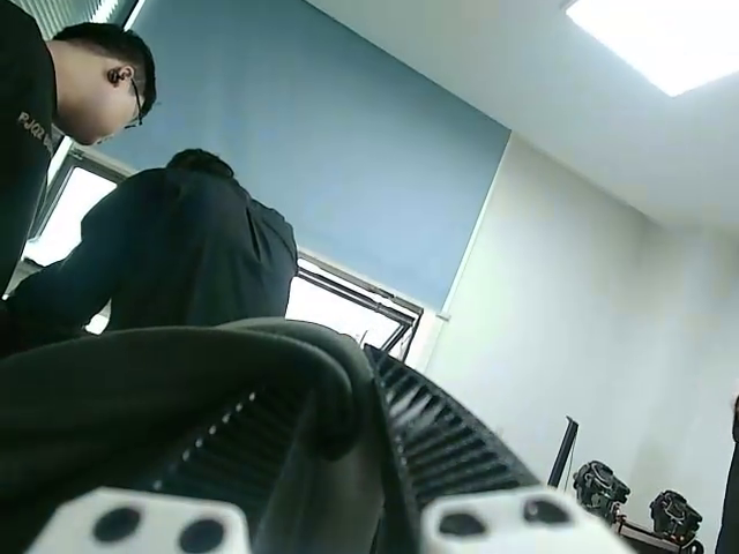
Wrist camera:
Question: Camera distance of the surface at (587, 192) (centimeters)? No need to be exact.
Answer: Roughly 290 centimeters from the viewpoint.

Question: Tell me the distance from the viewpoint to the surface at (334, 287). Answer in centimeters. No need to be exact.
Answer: 236 centimeters or so.

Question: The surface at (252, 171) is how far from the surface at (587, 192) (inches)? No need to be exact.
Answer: About 72 inches.

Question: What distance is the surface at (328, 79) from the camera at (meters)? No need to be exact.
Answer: Approximately 2.37 meters.

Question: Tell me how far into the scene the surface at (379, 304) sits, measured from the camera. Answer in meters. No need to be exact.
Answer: Roughly 2.44 meters.

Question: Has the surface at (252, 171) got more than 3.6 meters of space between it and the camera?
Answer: No

